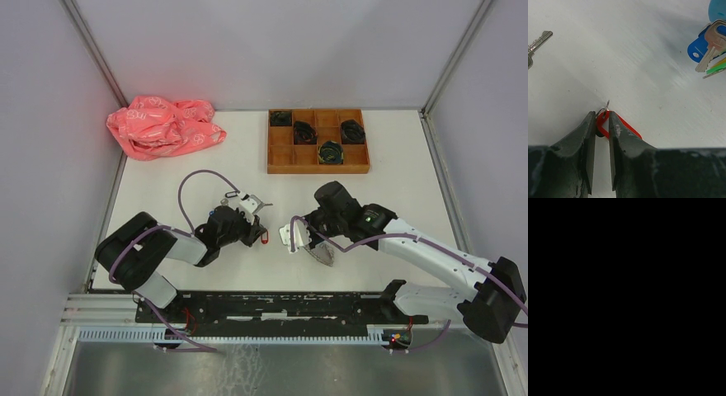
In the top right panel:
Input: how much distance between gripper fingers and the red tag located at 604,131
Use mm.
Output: roughly 16 millimeters
